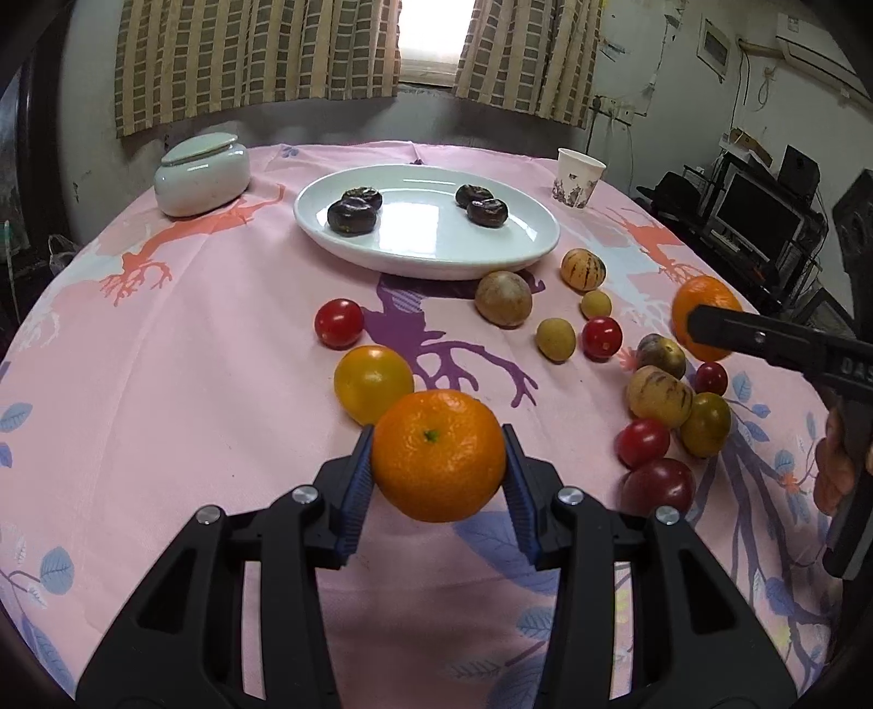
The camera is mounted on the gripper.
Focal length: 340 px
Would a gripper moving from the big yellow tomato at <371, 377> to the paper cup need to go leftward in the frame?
No.

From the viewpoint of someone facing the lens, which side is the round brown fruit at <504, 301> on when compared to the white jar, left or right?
Left.

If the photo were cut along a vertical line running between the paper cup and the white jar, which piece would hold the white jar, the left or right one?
Left.

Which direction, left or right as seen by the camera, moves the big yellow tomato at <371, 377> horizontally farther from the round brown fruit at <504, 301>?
Left.

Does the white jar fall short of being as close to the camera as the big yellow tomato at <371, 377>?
Yes.

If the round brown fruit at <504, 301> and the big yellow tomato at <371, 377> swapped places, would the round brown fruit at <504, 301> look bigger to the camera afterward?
Yes.

